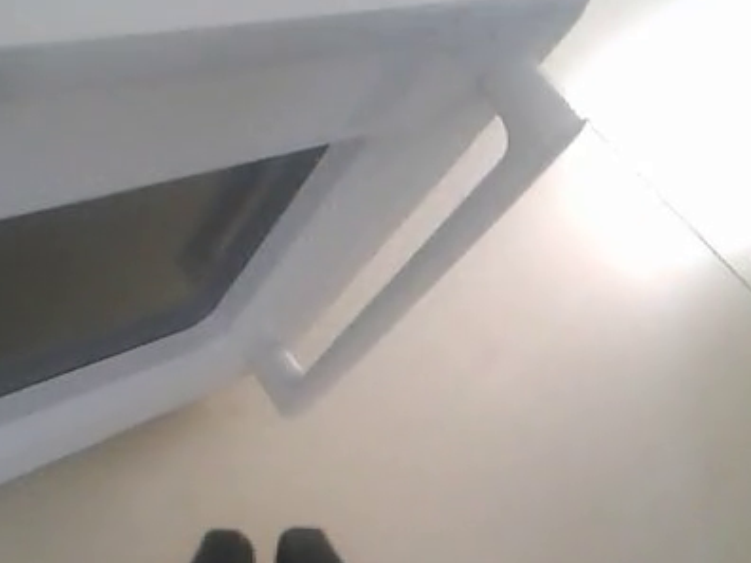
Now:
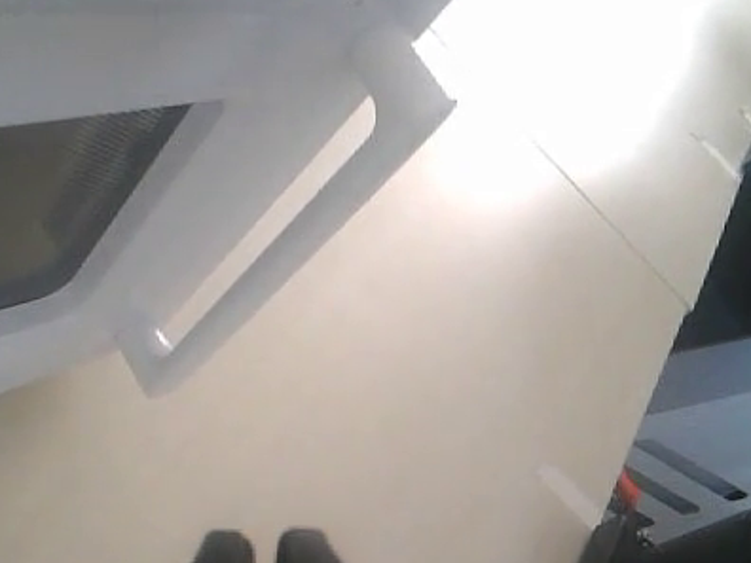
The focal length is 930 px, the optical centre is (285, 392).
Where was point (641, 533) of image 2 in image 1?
out of view
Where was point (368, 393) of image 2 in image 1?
[525, 488]
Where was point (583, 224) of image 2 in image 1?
[750, 321]
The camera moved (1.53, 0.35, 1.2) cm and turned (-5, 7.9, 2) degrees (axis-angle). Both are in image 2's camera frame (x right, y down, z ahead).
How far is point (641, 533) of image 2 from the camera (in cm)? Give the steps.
In image 1: out of view, so can't triangulate
Depth by eye: about 57.0 cm
